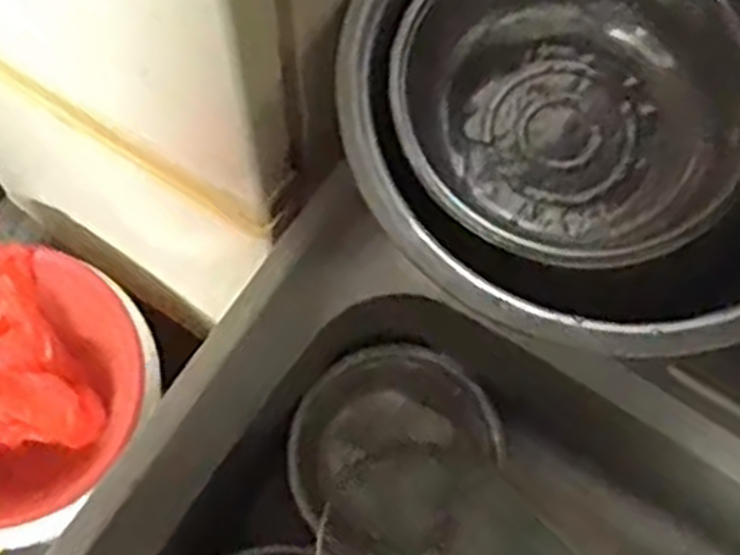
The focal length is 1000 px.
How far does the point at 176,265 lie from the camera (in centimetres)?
129.5

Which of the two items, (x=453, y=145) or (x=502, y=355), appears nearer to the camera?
(x=453, y=145)

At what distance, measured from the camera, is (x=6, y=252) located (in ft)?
3.698

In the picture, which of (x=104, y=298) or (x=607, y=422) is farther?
(x=104, y=298)

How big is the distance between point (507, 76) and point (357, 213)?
156 millimetres

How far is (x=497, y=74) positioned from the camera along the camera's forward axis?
72.3 cm

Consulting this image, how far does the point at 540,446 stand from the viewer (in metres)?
0.845

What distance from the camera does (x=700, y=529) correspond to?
2.615ft

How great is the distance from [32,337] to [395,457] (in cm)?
55.9

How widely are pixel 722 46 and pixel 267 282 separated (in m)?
0.327

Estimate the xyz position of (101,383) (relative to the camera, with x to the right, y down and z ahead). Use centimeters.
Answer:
(-32.4, 12.7, 119.8)

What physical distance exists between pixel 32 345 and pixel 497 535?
71.5 cm

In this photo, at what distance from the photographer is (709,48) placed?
62.5 centimetres

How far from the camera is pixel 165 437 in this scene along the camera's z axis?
63.6cm

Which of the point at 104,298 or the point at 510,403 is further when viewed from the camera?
the point at 104,298

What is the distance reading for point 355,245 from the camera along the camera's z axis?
2.228 ft

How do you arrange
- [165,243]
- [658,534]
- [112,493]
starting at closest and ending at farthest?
[112,493] < [658,534] < [165,243]

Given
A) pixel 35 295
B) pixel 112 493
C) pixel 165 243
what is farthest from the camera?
pixel 165 243

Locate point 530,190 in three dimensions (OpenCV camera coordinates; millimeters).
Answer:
(115, -62, 710)

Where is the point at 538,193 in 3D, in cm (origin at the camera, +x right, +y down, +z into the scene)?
(12.0, -6.0, 71.1)

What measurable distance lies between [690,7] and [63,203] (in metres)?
0.839

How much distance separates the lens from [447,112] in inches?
27.05

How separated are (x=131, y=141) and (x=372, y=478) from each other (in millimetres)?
325
